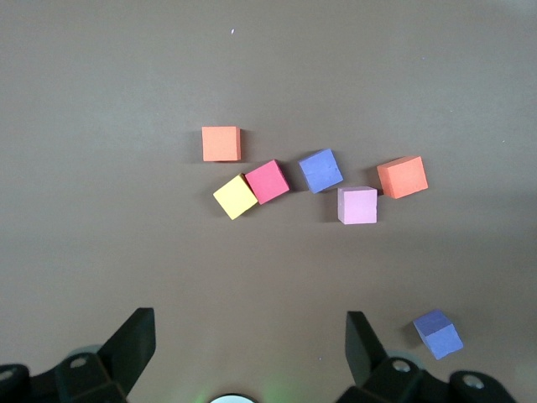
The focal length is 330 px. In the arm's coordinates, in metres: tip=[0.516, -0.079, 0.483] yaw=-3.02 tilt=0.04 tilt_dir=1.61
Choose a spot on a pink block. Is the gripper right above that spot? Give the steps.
Pink block: at (267, 182)
Spot straight below the gripper: (267, 204)
Gap right in the image ≈ 0.002 m
Gap up in the image ≈ 0.047 m
Image right, in the arm's axes = (cos(yaw), sin(yaw)) = (cos(-3.02), sin(-3.02)) = (-0.993, -0.121)
Image up, in the arm's axes = (-sin(yaw), cos(yaw)) = (0.121, -0.993)
Move = gap right × image right + gap up × image up = 0.002 × (-0.993, -0.121) + 0.047 × (0.121, -0.993) = (0.004, -0.047) m
Goal = tip + move = (0.516, -0.079) + (0.004, -0.047) = (0.520, -0.126) m
Distance to move = √(0.004² + (-0.047)²) = 0.047 m
Lined up (within 0.02 m)? 0.047 ≥ 0.02, so no
